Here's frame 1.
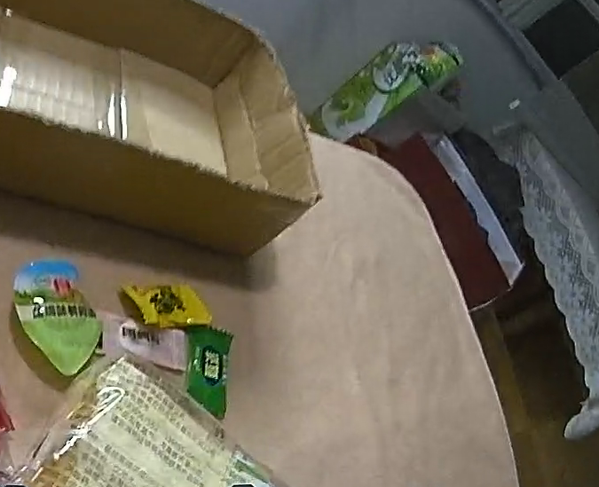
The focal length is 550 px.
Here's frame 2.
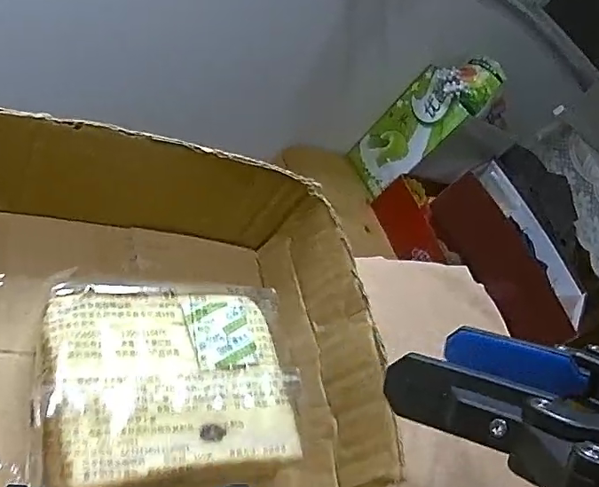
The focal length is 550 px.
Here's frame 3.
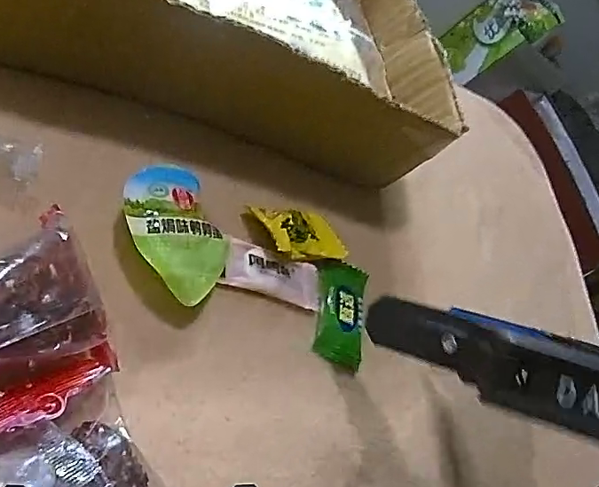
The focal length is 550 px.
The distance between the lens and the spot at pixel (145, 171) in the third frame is 182 millimetres.
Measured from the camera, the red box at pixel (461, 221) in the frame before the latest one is 844 millimetres away.
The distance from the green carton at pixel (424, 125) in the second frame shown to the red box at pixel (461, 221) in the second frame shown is 164 millimetres.
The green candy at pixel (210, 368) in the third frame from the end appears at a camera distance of 261 millimetres.
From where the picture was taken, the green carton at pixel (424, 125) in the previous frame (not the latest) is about 876 millimetres away.
